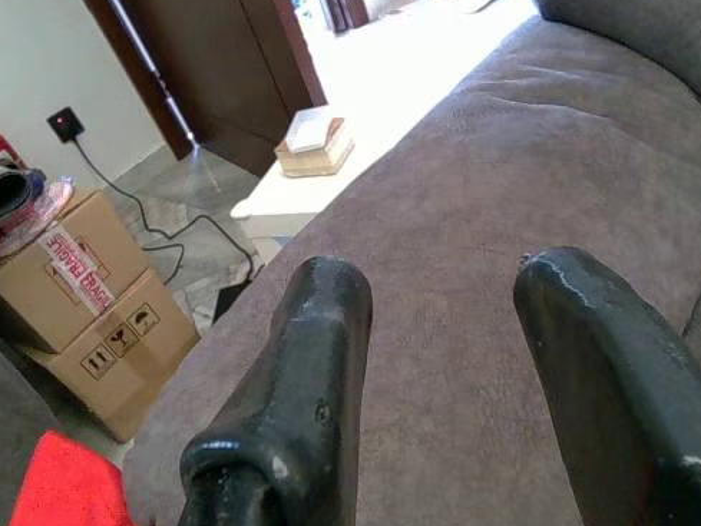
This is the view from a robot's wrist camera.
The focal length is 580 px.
From the lens, the spot at pixel <516, 162> is about 16.7 inches away.
The vector from the spot at pixel <516, 232> to the spot at pixel <644, 92> has a length of 9.5 inches.
In camera coordinates, the spot at pixel <420, 265> has a depth of 14.1 inches.
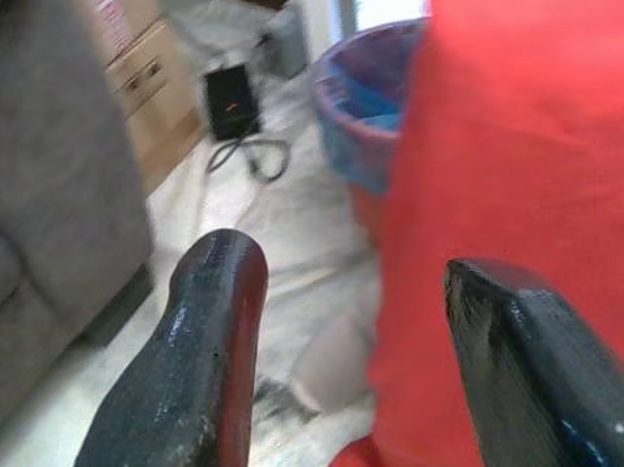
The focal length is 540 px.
From the lens, the spot at pixel <84, 319> is about 27.7 inches away.
The vector from the spot at pixel <42, 399> to the spot at pixel <620, 274> has a length of 29.5 inches.
In camera coordinates, the spot at pixel <606, 18> has a depth of 10.2 inches.
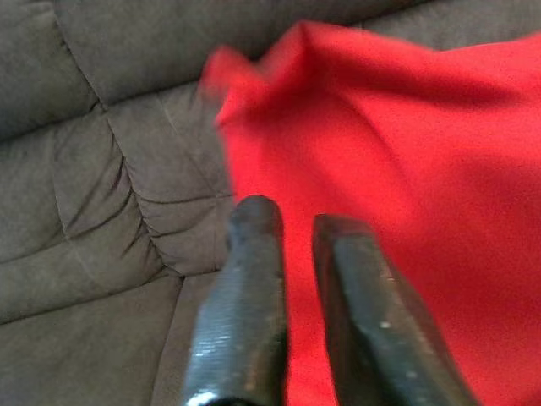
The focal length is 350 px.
From the lens, the spot at pixel <38, 109> is about 21.1 inches away.
The vector from the spot at pixel <19, 201> to the spot at pixel <38, 109> has a length of 6.6 inches.
In camera coordinates, the spot at pixel <175, 41> has a depth of 18.8 inches.
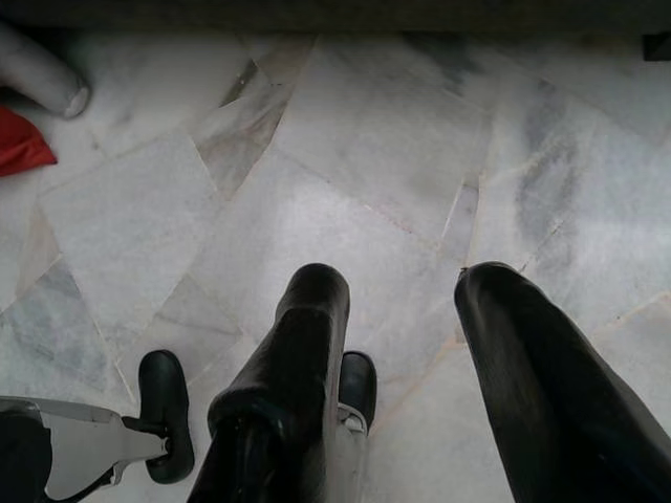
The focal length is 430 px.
From the lens, the spot at pixel <209, 190> is about 28.1 inches away.
The vector from the spot at pixel <142, 238> to the spot at pixel <645, 40> has a length of 34.5 inches.
In camera coordinates, the spot at pixel <193, 58> has a depth of 30.3 inches.
